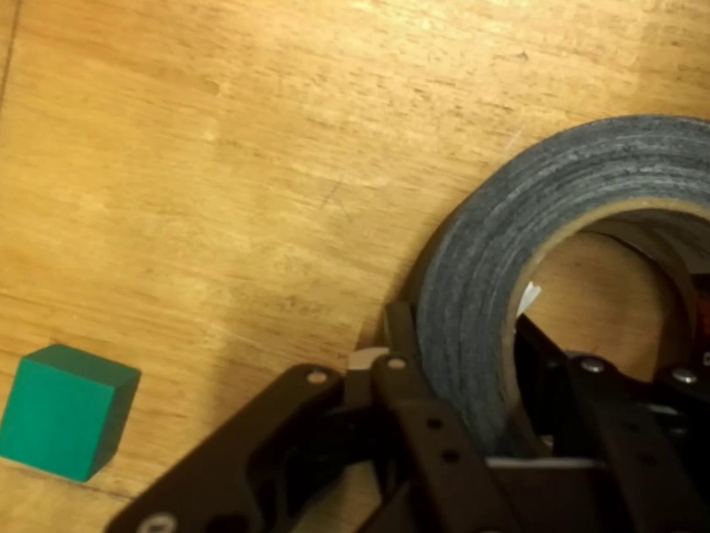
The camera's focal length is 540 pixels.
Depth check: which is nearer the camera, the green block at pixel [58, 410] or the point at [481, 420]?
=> the point at [481, 420]
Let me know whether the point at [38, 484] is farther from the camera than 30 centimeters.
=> nope
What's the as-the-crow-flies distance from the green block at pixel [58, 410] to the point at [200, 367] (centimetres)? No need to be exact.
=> roughly 4 centimeters
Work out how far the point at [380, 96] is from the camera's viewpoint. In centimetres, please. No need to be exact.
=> roughly 18 centimeters
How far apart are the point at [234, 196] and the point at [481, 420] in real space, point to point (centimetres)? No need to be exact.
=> roughly 11 centimeters
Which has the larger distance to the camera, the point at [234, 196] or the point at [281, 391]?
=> the point at [234, 196]
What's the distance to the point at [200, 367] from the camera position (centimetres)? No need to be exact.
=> roughly 19 centimeters
